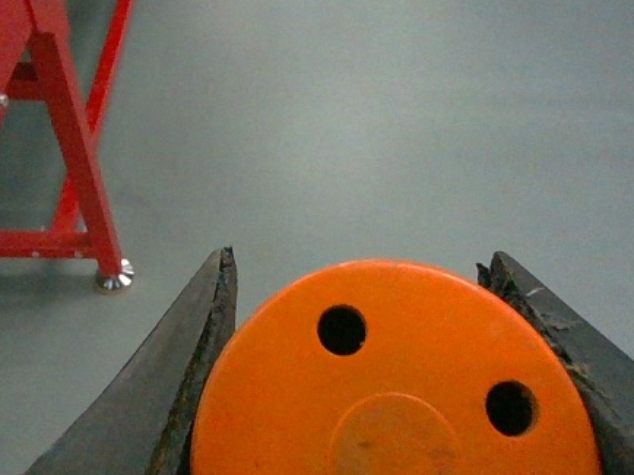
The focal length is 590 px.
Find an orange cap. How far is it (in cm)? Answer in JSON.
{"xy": [396, 393], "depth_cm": 6.6}
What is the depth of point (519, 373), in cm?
6.7
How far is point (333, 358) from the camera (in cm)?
6.8
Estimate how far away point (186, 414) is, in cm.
6.7
